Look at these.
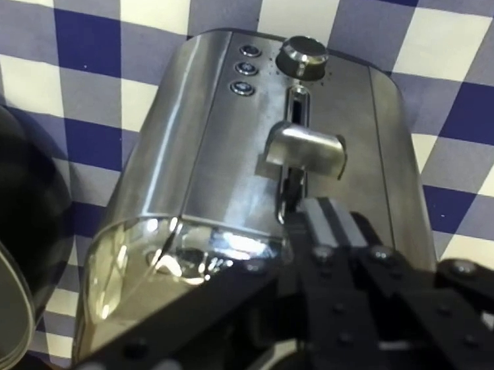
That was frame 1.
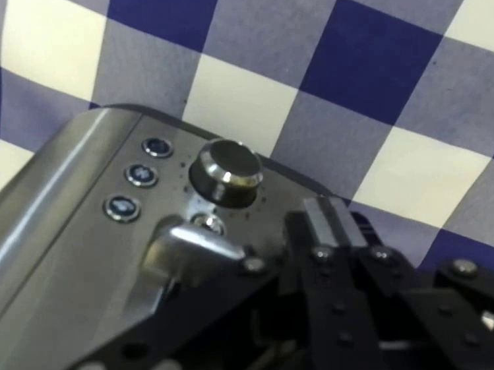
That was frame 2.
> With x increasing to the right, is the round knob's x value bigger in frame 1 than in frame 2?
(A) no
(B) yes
(B)
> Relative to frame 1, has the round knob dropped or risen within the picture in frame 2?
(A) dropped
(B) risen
(A)
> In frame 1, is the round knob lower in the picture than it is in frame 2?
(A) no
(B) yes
(A)
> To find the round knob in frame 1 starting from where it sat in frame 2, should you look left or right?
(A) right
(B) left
(A)
